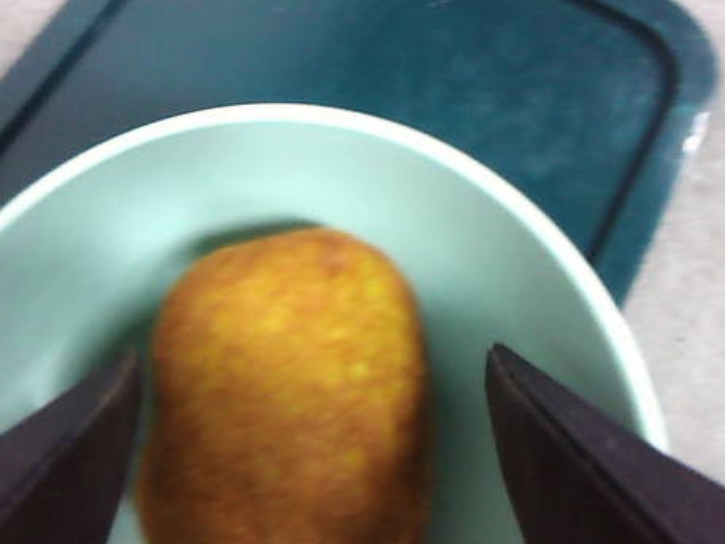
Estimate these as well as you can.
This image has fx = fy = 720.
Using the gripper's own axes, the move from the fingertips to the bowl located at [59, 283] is five centimetres left, one centimetre up and two centimetres forward.
